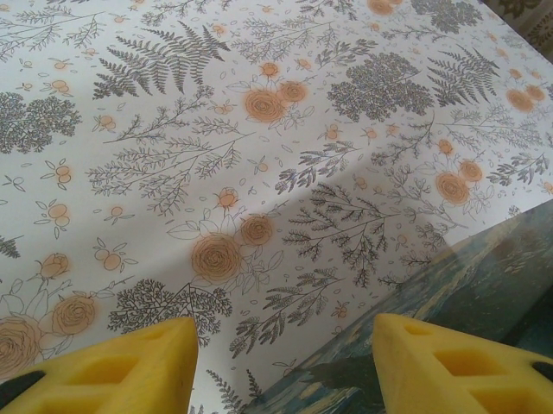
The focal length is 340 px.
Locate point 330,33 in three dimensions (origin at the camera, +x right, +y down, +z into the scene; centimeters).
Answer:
(6.7, -22.8, 43.7)

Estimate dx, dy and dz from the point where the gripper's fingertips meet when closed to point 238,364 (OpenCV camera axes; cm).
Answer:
(-3.1, 7.9, 14.8)

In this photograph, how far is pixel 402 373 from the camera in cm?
7.4

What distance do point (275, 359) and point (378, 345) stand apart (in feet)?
0.58

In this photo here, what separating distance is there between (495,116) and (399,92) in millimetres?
137

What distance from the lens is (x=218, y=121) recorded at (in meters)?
0.33

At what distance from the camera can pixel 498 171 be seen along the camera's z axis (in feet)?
1.28

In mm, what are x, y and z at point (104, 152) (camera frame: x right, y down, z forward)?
(-154, -49, 293)

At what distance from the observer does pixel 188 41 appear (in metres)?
0.38

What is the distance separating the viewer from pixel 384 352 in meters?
0.08

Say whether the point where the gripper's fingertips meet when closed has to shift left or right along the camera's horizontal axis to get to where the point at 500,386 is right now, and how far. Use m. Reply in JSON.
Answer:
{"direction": "right", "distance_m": 0.037}

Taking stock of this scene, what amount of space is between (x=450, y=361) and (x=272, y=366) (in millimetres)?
198

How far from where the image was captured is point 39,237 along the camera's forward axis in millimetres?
250

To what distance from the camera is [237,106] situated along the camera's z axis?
13.72 inches

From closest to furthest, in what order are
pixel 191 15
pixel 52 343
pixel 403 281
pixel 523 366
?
1. pixel 523 366
2. pixel 52 343
3. pixel 403 281
4. pixel 191 15

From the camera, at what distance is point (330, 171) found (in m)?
0.34

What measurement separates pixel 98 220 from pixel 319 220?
185mm

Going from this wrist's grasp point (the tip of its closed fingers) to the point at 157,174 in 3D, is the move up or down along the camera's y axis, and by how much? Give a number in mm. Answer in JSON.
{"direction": "up", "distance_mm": 63}

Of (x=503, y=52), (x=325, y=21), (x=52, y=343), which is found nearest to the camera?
(x=52, y=343)

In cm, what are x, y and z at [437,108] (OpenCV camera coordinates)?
(19.7, -12.4, 41.7)

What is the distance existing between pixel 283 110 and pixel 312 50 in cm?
11.2

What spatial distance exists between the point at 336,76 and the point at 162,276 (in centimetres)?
30.0

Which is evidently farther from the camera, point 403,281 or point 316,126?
point 316,126

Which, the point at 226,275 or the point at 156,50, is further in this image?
the point at 156,50

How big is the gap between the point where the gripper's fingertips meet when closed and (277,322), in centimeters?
17.6

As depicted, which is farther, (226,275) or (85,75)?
(85,75)

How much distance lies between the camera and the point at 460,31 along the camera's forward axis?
50.9cm
